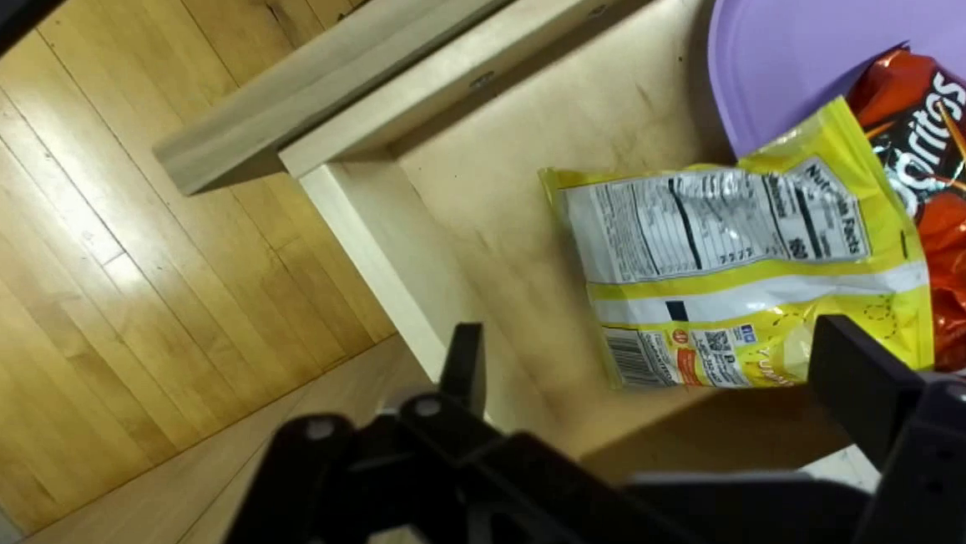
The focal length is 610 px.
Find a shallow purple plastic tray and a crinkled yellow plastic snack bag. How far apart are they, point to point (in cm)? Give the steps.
Shallow purple plastic tray: pixel (801, 31), depth ≈ 28.9 cm
Crinkled yellow plastic snack bag: pixel (764, 244), depth ≈ 24.8 cm
Gap in the image plane ≈ 10.8 cm
Depth gap = 28.9 − 24.8 = 4.1 cm
Total distance = √(gap in the image plane² + depth gap²) = √(10.8² + 4.1²) = 11.6 cm
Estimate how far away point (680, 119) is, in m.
0.309
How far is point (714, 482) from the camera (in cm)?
9.7
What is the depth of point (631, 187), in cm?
27.2
